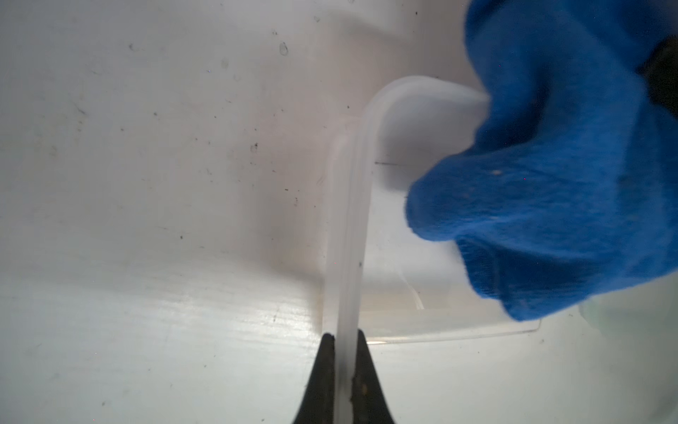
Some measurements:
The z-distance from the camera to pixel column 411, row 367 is 6.4 inches.
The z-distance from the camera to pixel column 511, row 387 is 7.6 inches.
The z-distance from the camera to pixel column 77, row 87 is 4.0 inches.
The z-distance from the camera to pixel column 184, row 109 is 4.4 inches.
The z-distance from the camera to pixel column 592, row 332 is 8.5 inches.
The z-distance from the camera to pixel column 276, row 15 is 4.6 inches.
